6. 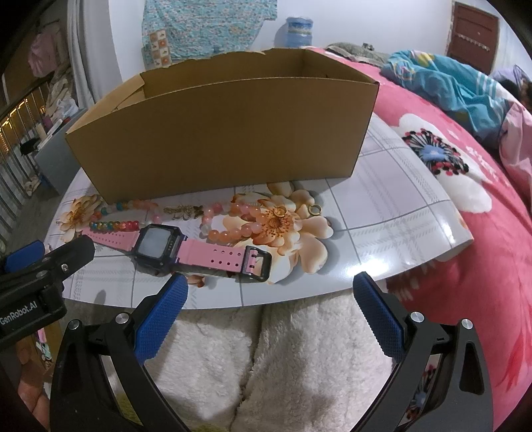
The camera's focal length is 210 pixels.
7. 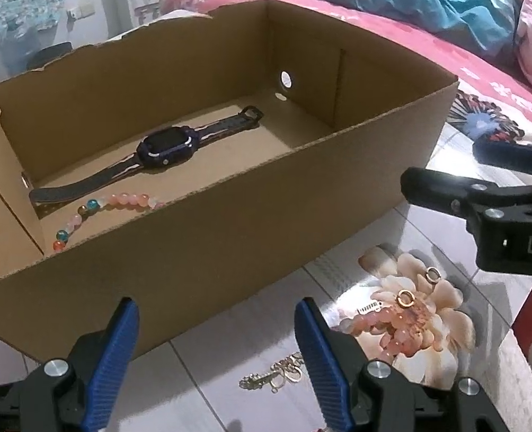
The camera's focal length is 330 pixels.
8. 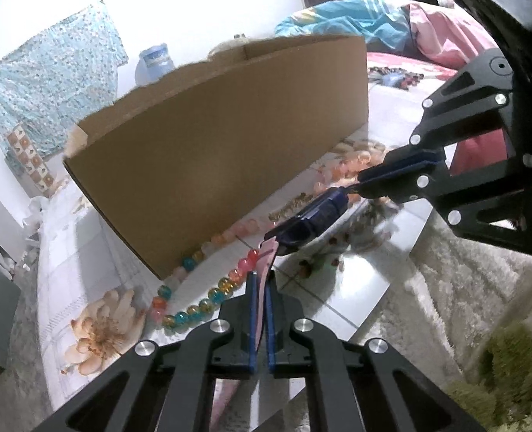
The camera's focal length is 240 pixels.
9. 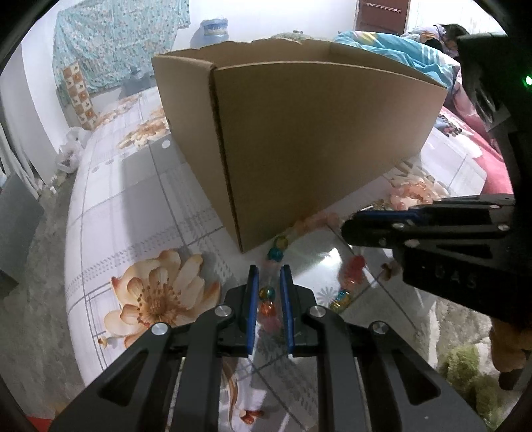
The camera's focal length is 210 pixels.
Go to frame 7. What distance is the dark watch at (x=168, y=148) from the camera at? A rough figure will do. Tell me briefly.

Estimated at 28 cm.

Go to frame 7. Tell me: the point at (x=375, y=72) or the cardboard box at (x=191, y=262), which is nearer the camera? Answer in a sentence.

Pretty sure it's the cardboard box at (x=191, y=262).

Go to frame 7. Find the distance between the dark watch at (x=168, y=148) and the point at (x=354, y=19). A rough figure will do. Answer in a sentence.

I get 48 cm.

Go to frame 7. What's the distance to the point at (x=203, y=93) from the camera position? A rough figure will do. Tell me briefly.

Approximately 33 cm.

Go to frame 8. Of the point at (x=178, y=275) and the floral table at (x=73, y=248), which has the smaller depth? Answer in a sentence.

The closer one is the point at (x=178, y=275).

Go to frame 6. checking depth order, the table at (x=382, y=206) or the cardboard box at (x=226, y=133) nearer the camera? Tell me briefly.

The cardboard box, I think.

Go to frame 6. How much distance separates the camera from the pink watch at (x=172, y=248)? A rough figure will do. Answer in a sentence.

Its depth is about 16 cm.

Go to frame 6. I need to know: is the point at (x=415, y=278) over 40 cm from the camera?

no

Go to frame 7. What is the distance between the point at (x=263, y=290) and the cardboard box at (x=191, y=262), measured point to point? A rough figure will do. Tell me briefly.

~9 cm

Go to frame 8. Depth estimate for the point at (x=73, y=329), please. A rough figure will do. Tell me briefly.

14 cm from the camera.

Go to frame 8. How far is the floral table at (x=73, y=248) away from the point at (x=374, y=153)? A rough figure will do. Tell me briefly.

Straight line: 36 cm.

